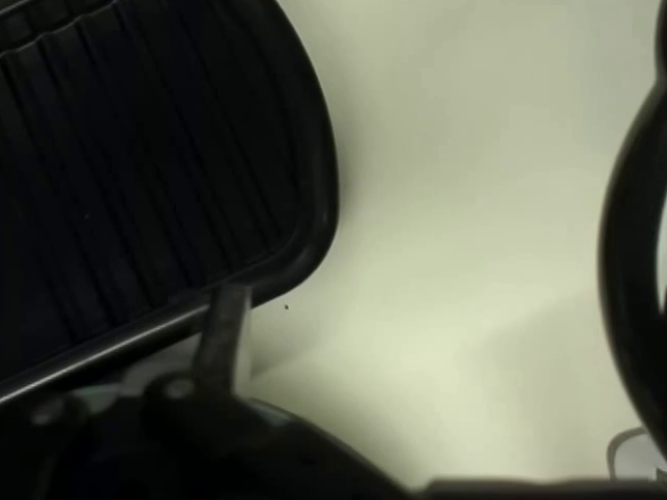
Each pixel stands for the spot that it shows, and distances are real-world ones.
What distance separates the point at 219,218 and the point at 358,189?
5.7 centimetres

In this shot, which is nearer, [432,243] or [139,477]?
[139,477]

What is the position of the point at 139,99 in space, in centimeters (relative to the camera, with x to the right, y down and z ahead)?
(-8.0, -6.2, 30.7)

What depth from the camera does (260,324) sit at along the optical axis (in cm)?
30.6

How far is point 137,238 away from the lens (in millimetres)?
306

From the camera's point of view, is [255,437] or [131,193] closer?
[255,437]

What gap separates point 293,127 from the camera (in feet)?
0.913

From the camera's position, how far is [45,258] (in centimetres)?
30.9

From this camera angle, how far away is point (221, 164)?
30.4cm

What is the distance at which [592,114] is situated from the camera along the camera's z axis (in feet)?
0.988

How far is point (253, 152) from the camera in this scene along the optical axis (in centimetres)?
30.3

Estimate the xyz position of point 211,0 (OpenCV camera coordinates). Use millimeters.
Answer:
(-48, -99, 294)

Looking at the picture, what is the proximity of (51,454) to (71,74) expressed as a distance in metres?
0.243

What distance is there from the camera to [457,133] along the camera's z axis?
304 mm

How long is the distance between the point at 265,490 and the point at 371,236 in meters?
0.220

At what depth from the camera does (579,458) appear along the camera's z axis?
0.988ft

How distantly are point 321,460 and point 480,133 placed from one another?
0.230 m

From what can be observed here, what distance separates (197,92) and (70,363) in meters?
0.117

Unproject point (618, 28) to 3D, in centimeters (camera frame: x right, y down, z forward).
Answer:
(11.2, -8.8, 30.1)

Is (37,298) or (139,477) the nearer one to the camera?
(139,477)

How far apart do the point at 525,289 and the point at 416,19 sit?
0.382 feet
